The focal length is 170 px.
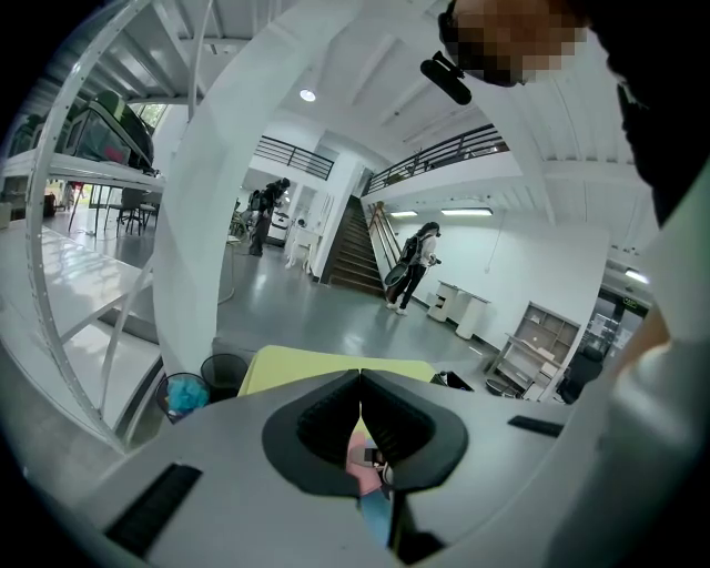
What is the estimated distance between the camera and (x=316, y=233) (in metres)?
2.79

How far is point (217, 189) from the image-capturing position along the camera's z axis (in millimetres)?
467

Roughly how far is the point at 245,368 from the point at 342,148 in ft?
24.27

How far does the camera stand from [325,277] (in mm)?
2576

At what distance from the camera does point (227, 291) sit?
1.28 meters

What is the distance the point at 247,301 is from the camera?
129.0cm

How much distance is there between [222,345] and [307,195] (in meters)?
5.89

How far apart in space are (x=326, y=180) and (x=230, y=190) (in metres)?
5.98

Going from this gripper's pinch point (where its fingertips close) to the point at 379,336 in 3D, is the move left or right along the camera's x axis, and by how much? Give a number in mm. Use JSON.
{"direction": "right", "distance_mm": 221}

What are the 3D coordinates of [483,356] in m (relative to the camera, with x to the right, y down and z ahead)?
(1.804, 0.986, 1.978)

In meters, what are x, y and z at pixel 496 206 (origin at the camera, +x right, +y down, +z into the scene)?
(2.681, -1.557, 2.503)

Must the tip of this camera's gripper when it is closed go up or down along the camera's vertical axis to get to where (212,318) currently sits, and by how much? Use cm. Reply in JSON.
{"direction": "down", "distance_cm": 10.5}

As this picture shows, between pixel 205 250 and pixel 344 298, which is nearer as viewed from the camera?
pixel 205 250

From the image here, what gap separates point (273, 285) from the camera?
183.0 centimetres

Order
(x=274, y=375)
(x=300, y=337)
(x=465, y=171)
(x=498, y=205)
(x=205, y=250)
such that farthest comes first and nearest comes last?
(x=498, y=205)
(x=465, y=171)
(x=300, y=337)
(x=205, y=250)
(x=274, y=375)

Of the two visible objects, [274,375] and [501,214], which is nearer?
[274,375]

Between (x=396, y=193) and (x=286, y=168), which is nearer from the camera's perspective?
(x=396, y=193)

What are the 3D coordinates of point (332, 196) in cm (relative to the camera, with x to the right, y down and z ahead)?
(-44.5, -165.9, 283.6)

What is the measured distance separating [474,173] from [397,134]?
505.1 cm

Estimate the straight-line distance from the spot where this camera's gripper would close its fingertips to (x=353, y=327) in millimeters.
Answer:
1516

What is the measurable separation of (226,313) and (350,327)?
103.3cm

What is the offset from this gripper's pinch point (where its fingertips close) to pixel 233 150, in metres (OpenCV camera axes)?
(-0.467, -0.567, 0.329)

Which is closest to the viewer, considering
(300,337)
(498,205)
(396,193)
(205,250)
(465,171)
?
(205,250)

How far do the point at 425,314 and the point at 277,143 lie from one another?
705.1cm

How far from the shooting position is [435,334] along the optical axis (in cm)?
224.1

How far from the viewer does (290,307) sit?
1.49 meters

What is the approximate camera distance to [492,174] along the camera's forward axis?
168.4cm
